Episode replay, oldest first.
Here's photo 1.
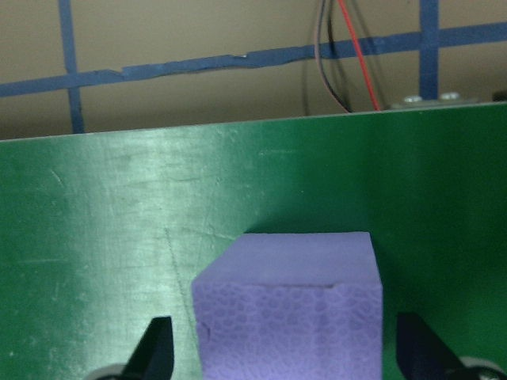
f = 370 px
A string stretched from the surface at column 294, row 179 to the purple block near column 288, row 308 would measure 0.07 m.
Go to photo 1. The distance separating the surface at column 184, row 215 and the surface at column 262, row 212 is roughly 0.04 m.
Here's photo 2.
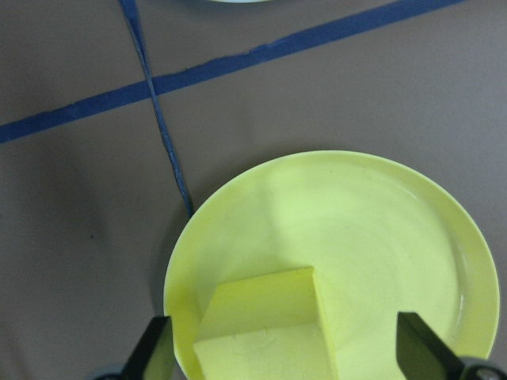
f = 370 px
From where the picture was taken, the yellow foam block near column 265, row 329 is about 0.17 m away.
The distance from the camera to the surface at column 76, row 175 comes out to 0.23 m.
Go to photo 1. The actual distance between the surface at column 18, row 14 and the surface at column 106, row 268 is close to 0.21 m.
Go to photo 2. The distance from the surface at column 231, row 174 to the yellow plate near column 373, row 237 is 0.09 m.
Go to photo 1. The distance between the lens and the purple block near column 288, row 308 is 0.12 m.
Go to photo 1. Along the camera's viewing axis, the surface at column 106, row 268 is 0.20 m out.
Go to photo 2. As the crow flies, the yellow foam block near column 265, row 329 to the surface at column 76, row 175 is 0.16 m.
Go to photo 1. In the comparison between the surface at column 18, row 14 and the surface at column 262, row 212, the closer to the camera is the surface at column 262, row 212.
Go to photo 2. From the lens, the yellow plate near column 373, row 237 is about 0.22 m away.
